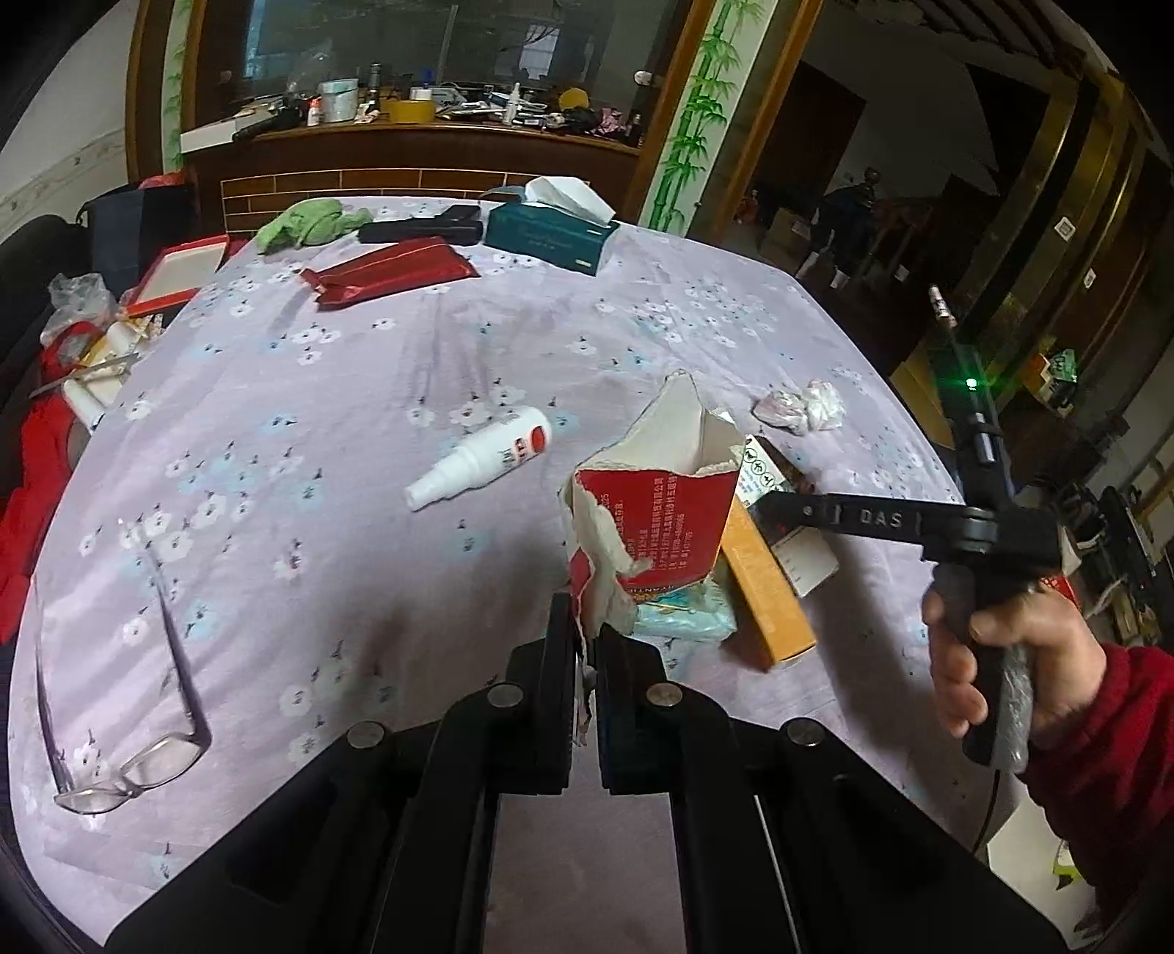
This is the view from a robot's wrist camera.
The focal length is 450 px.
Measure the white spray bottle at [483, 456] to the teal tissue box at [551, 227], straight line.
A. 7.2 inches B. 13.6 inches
B

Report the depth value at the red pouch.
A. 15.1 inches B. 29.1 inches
A

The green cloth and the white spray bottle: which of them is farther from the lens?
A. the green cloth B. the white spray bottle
A

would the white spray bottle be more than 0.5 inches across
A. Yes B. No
A

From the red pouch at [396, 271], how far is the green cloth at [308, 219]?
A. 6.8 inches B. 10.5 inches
A

